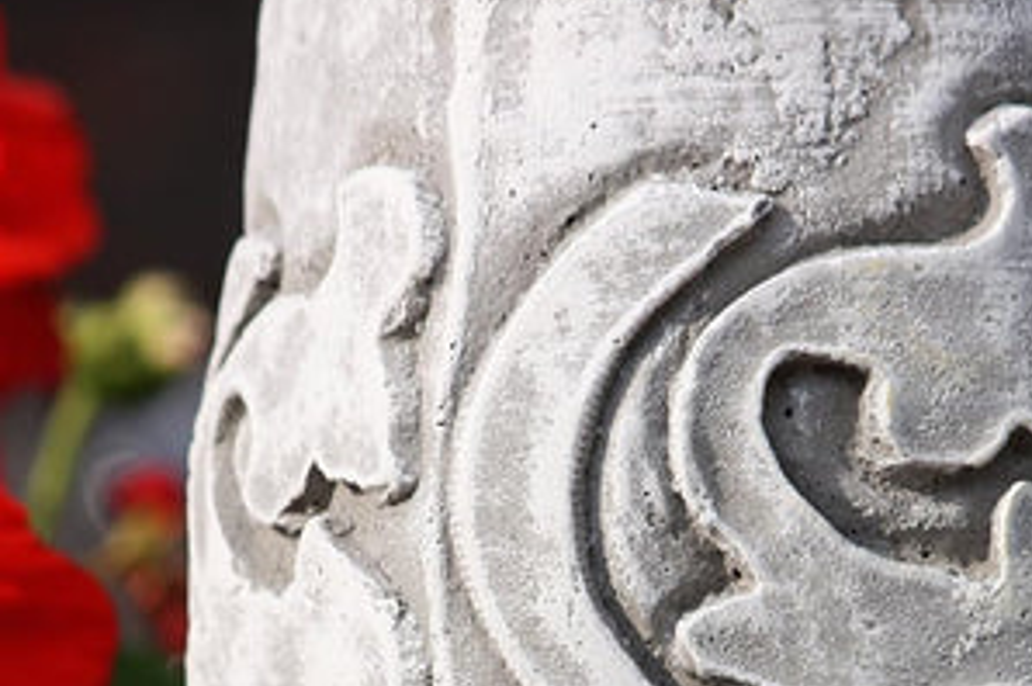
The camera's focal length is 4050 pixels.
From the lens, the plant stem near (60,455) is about 700 mm away.
